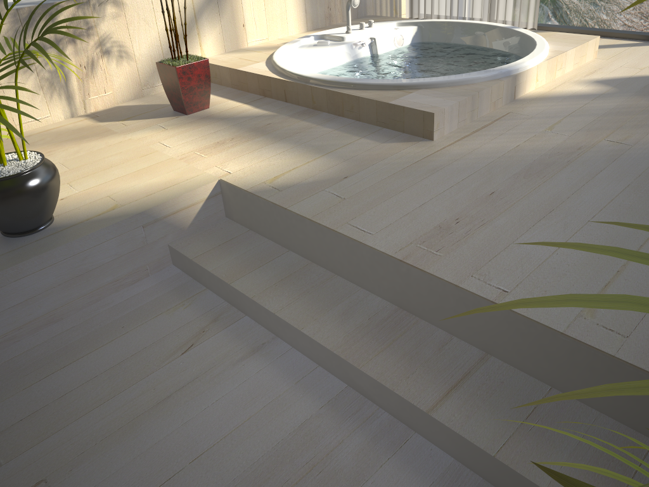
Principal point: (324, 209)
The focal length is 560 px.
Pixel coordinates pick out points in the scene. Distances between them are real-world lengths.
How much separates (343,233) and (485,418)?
70 cm

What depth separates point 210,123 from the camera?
2824 mm

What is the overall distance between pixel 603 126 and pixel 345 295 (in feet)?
4.73

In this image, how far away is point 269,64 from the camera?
329 centimetres

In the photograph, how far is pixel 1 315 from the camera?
1783 mm

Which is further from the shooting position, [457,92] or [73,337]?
[457,92]

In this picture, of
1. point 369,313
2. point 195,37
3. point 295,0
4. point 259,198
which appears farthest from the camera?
point 295,0

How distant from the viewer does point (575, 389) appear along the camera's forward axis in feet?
4.41

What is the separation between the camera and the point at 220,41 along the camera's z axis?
362 centimetres

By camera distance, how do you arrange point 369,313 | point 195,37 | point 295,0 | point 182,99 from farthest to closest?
point 295,0 → point 195,37 → point 182,99 → point 369,313

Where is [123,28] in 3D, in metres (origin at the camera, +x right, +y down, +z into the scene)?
(-1.13, -1.02, 3.16)

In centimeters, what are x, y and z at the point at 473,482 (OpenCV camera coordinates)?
(34, 63, 129)

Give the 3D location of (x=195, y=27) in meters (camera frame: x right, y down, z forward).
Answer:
(-0.80, -1.13, 3.47)

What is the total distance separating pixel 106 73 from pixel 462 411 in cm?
270

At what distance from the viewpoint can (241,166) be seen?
7.62ft

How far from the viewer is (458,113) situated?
2487 millimetres

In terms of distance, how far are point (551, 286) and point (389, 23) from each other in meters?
2.92

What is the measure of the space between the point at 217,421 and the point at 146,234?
828 mm

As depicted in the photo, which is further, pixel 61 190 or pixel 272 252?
pixel 61 190

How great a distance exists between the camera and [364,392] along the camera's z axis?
1527 millimetres

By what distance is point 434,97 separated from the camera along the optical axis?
2.54 meters

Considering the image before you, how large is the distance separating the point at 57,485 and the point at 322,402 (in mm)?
679

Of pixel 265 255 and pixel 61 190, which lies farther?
pixel 61 190
